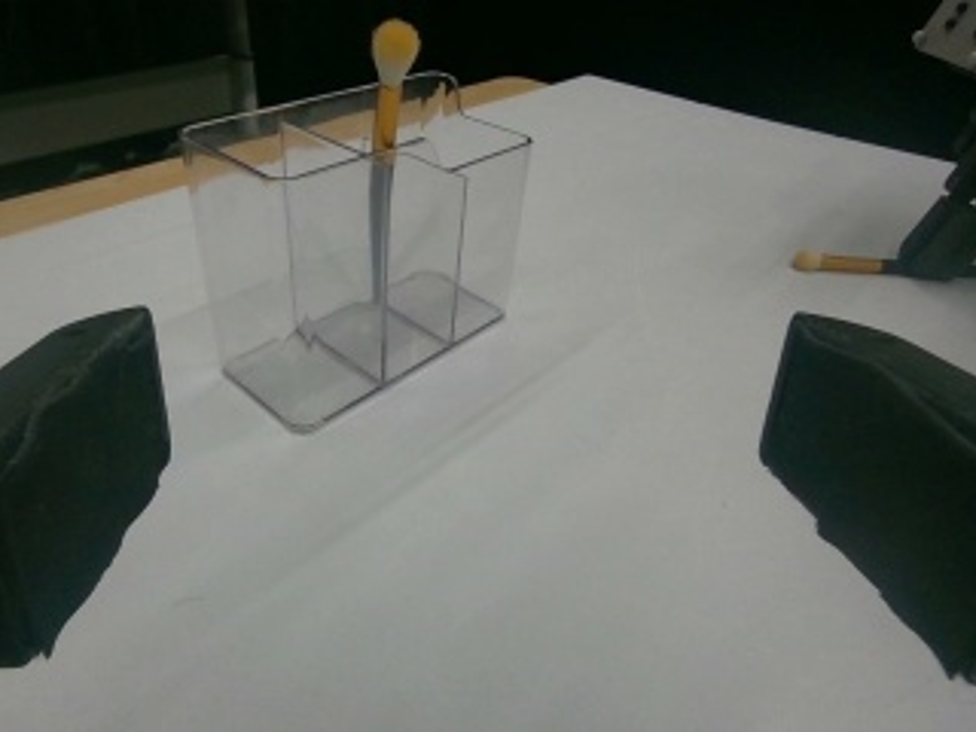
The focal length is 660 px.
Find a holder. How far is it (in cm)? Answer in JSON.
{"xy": [358, 239], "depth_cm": 22.3}
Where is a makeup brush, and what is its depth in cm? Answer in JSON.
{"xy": [809, 260], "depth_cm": 37.3}
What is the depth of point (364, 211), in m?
0.219
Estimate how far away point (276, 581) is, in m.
0.201
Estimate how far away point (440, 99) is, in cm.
29.3
